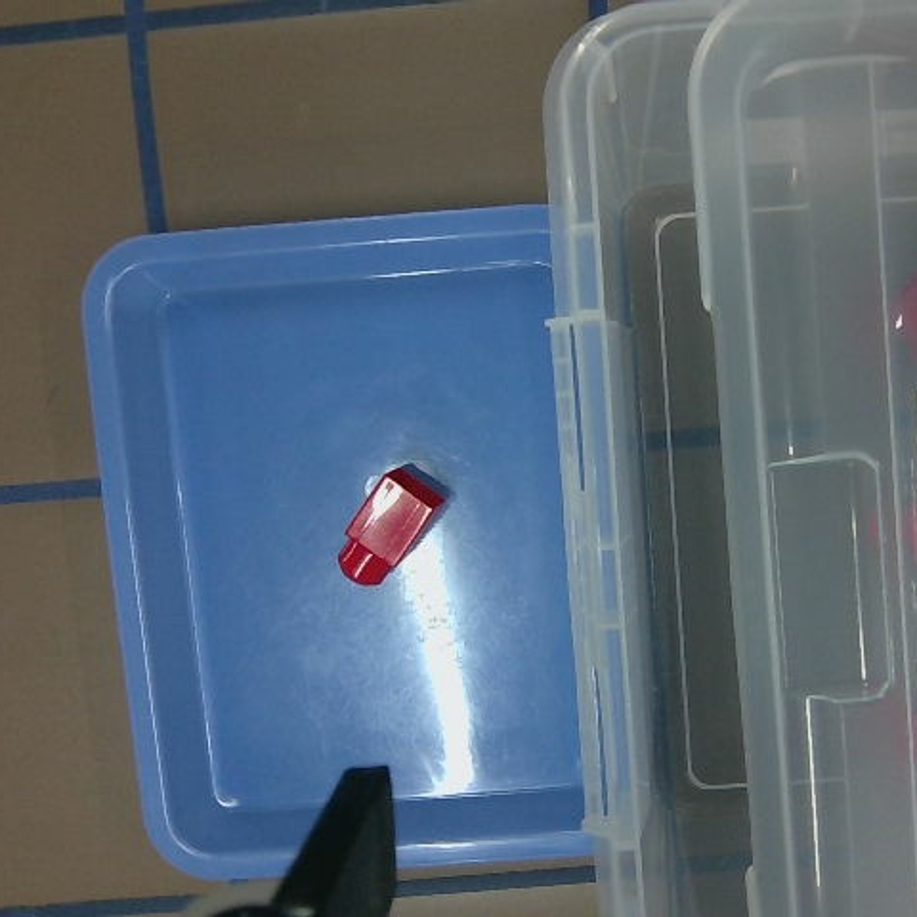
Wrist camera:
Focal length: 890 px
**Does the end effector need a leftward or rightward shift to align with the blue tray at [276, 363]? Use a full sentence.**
Measured against the claw, the blue tray lies left.

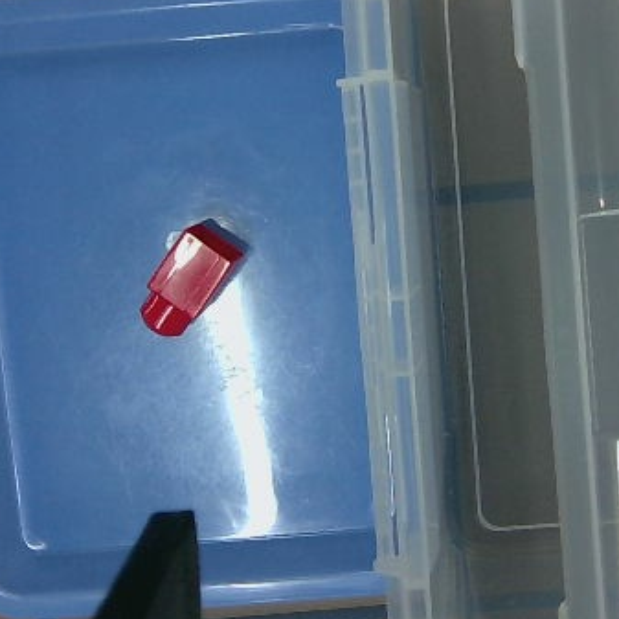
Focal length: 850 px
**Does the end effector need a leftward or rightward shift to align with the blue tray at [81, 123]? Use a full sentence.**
Measured against the claw, the blue tray lies left.

